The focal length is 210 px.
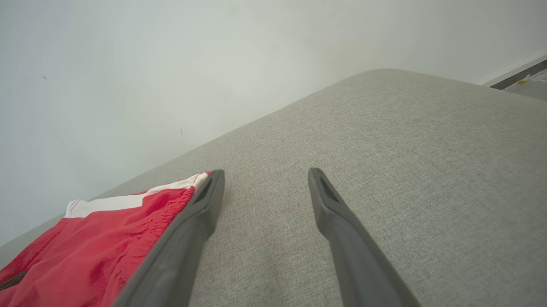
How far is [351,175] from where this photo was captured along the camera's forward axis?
198 millimetres

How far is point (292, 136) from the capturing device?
29.2 cm

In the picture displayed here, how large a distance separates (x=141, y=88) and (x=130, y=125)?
105 millimetres

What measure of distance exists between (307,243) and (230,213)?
8.7cm

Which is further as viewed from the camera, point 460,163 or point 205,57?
point 205,57

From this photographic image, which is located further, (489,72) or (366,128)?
(489,72)

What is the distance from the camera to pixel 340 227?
0.245 feet

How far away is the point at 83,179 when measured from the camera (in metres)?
0.57

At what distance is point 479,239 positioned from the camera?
0.413 ft

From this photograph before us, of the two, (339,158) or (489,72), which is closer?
(339,158)

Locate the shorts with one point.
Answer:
[98,238]

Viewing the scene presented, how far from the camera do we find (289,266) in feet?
0.50

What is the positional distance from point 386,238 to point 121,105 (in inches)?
24.46

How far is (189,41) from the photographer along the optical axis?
1.554 feet

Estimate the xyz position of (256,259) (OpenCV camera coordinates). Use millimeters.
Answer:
(-15, 71, 165)

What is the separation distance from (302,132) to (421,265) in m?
0.21

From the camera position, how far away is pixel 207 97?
0.54 m

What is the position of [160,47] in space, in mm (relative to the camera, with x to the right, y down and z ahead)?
(-261, -281, 467)
